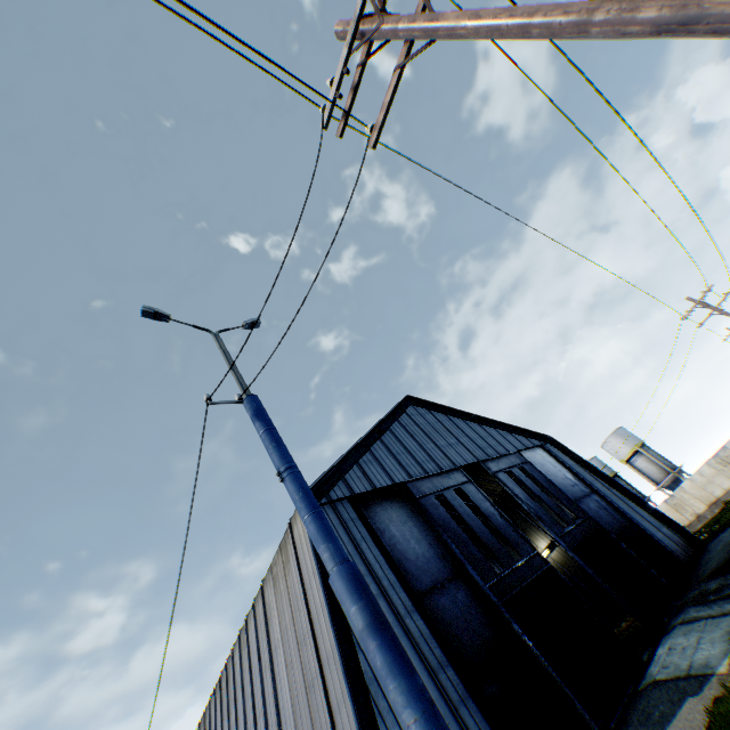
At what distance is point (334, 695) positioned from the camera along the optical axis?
1026cm

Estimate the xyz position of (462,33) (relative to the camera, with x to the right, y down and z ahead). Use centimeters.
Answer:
(92, -313, 345)

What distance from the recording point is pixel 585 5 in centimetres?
261

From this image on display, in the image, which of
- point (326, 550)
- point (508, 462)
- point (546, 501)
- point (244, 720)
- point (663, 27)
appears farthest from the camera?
point (508, 462)

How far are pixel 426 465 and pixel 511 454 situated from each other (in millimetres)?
8025

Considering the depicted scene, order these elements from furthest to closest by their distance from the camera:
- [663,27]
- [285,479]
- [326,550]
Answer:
[285,479]
[326,550]
[663,27]

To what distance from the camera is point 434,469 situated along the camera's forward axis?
65.8ft

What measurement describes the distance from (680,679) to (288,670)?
43.0 feet

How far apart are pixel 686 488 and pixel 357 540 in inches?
1730

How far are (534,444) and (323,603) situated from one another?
2166 centimetres

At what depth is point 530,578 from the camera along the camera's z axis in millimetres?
15664

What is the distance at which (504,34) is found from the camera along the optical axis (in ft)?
10.3

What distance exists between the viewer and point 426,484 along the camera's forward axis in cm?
1845

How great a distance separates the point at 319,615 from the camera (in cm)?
1167

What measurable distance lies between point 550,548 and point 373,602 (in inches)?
1327

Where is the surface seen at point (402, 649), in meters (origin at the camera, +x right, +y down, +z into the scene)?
(0.31, 2.36, 3.03)

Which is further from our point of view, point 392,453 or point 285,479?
point 392,453

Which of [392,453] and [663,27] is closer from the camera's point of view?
[663,27]

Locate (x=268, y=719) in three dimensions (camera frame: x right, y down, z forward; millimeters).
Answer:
(-3670, 13486, 13898)

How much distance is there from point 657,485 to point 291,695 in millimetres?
52983

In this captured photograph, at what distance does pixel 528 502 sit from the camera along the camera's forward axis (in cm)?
2061

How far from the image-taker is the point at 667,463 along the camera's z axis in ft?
153

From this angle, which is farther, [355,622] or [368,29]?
[368,29]
